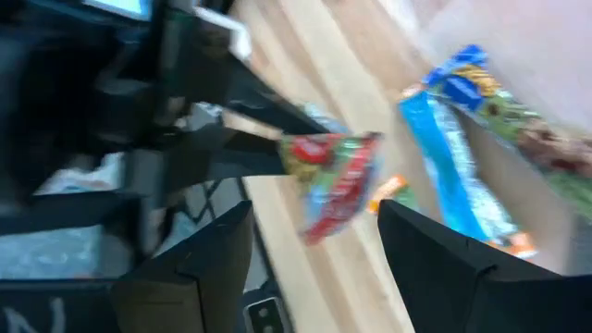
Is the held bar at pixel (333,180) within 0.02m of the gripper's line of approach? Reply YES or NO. YES.
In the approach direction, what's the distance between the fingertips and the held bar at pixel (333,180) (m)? 0.015m.
